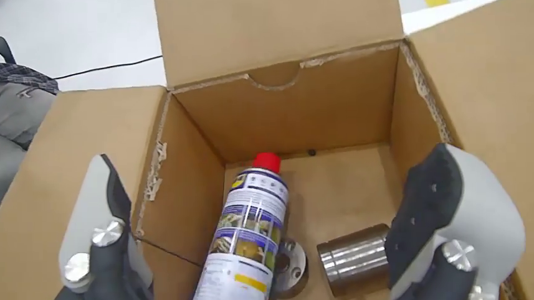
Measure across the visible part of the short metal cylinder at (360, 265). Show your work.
Actual size ≈ 5.3 cm
Endpoints: (350, 233), (369, 289)
Apparent size = √((369 - 350)² + (289 - 233)²) = 59 px
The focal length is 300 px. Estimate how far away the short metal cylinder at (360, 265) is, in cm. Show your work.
Distance = focal length · actual size / apparent size = 300 · 5.3 / 59 = 26.9 cm
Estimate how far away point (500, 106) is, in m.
0.18
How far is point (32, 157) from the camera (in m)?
0.27
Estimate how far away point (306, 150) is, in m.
0.39
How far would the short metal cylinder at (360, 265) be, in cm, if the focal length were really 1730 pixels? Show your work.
Distance = focal length · actual size / apparent size = 1730 · 5.3 / 59 = 155.4 cm
